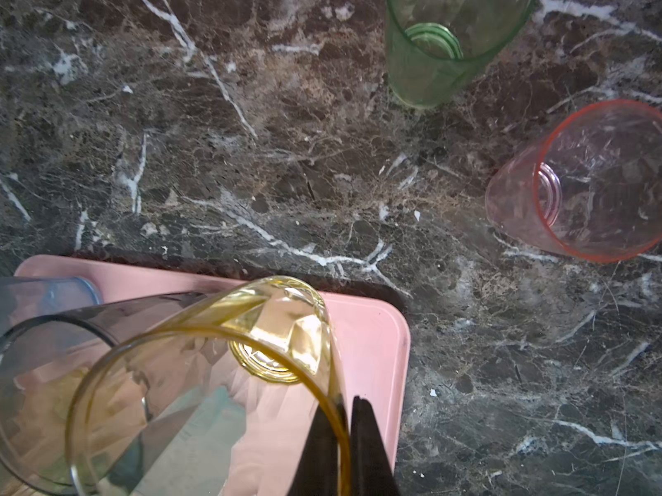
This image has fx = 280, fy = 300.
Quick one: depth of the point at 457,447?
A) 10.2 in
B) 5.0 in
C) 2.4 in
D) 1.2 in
A
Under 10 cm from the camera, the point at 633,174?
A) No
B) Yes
A
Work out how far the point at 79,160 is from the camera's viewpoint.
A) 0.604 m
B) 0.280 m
B
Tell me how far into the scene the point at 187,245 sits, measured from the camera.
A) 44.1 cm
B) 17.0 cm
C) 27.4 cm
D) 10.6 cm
C
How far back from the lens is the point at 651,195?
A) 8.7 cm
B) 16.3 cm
B
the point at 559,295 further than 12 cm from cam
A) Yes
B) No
A
